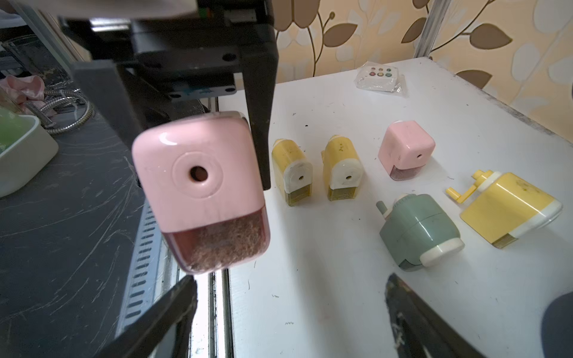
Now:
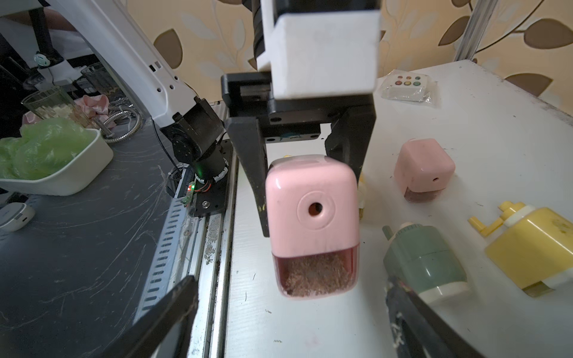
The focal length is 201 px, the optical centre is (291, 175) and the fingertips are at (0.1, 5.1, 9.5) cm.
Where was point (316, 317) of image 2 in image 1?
[324, 294]
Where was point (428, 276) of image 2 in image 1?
[428, 237]
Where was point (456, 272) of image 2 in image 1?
[452, 230]
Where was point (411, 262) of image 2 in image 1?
[412, 228]
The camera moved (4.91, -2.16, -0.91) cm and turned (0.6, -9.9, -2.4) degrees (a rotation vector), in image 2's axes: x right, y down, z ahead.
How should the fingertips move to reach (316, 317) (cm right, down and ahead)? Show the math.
Match in image 1: (324, 294)
Lens distortion: small
Without the rotation = (324, 294) rotated by (-0.6, 9.9, 2.4) degrees = (356, 304)
Parallax in x = 356 - 316 = 40 px
Pixels from centre = 356 - 291 = 65 px
Depth = (focal length · move right - pixels from centre · move ahead) / parallax = (201 · 4.91 - 65 · (-0.91)) / 40 = (986.91 - (-59.15)) / 40 = 1046.06 / 40 = 26.2 cm
Right of the camera ≈ 3.3 cm
Down from the camera ≈ 17.3 cm
From the fingertips = (right, down, depth) - fingertips = (3.3, 17.3, 26.2) - (0.1, 5.1, 9.5) = (3.2, 12.2, 16.7) cm
Would the fingertips close on that exact spot? no
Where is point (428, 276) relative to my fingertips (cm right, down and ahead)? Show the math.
Match in image 1: (428, 237)
Lens distortion: small
Without the rotation = (428, 237) rotated by (-0.6, 9.9, 2.4) degrees = (484, 256)
Parallax in x = 484 - 428 = 56 px
Pixels from centre = 484 - 291 = 193 px
Depth = (focal length · move right - pixels from centre · move ahead) / parallax = (201 · 4.91 - 193 · (-0.91)) / 56 = (986.91 - (-175.63)) / 56 = 1162.54 / 56 = 20.8 cm
Right of the camera ≈ 14.2 cm
Down from the camera ≈ 9.7 cm
From the fingertips = (right, down, depth) - fingertips = (14.2, 9.7, 20.8) - (0.1, 5.1, 9.5) = (14.1, 4.6, 11.3) cm
Would the fingertips close on that exact spot? no
